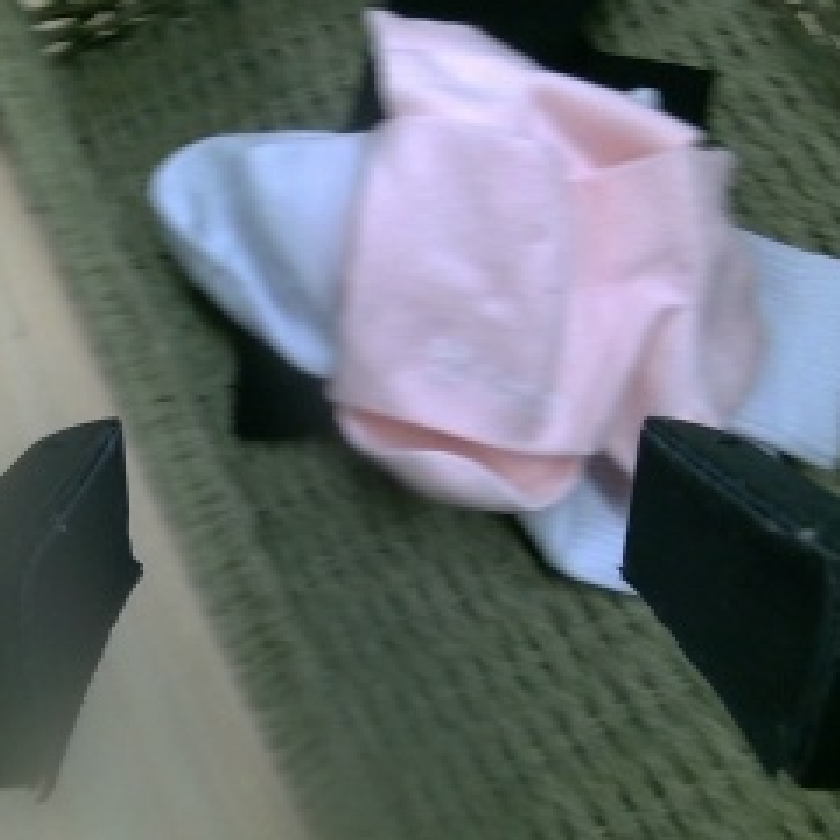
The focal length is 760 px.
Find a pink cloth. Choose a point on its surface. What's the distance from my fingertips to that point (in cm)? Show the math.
Where the fingertips would meet: at (370, 463), depth ≈ 11.2 cm
Pink cloth: at (551, 302), depth ≈ 21.0 cm
Forward = object depth - fingertip depth = 21.0 - 11.2 = 9.8 cm
Right of the fingertips ≈ 5.8 cm
Down from the fingertips ≈ -3.9 cm
Distance = √(forward² + right² + down²) = √(9.8² + 5.8² + (-3.9)²) = 12.0 cm
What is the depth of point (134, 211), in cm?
27.1
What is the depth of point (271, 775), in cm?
23.3
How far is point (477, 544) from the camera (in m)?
0.238
